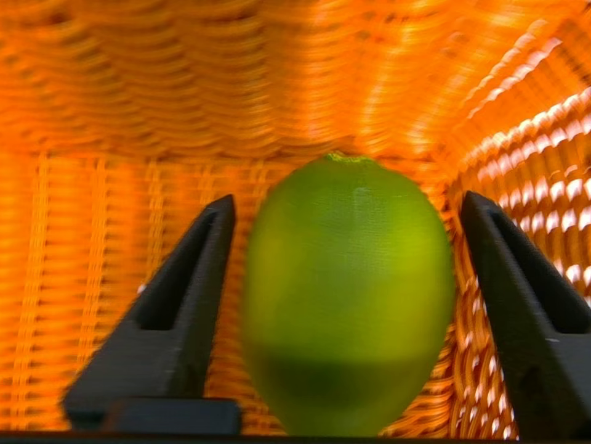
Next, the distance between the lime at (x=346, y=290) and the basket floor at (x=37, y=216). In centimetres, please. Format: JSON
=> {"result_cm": 13.0}
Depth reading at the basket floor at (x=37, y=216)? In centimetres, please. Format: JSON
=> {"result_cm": 16.1}
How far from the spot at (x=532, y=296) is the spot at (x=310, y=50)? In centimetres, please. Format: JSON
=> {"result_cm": 8.7}
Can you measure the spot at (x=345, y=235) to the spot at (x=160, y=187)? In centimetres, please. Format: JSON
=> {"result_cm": 9.2}
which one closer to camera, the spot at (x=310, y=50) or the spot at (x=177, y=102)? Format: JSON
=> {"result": "spot at (x=310, y=50)"}
